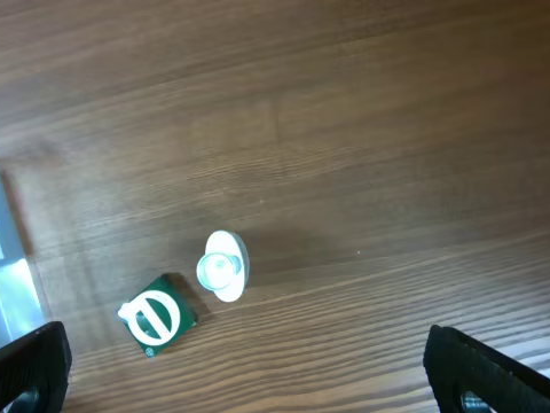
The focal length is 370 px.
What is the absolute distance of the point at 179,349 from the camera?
1.325 ft

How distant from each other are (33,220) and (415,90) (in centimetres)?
46.2

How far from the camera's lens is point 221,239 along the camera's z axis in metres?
0.317

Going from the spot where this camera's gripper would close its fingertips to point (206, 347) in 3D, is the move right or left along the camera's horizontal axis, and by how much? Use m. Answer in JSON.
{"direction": "left", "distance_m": 0.070}

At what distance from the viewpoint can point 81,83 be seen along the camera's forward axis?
42.7 cm

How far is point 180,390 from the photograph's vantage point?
401 millimetres

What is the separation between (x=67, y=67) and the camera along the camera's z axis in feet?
1.407

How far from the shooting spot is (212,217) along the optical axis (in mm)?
415

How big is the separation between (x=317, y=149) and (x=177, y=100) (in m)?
0.172

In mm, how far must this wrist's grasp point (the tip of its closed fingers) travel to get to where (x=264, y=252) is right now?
318

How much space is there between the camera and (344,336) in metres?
0.405

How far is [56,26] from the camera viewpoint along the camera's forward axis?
0.433 meters

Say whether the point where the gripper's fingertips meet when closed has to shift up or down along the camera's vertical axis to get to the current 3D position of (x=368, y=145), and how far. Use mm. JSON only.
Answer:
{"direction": "up", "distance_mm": 103}

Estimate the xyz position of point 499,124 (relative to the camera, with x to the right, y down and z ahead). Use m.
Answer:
(0.249, -0.091, 0.423)

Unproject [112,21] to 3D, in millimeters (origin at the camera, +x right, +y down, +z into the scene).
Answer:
(-195, -222, 433)

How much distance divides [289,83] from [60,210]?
30.2cm

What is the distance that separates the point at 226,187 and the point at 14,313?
0.271m

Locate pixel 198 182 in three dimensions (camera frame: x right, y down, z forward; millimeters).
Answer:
(-87, -27, 418)

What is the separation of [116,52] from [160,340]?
33.3cm

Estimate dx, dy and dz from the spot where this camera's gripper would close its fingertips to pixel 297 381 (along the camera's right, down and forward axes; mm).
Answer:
(29, 154, 307)

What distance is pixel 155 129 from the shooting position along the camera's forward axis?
0.423 meters

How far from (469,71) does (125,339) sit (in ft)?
1.604
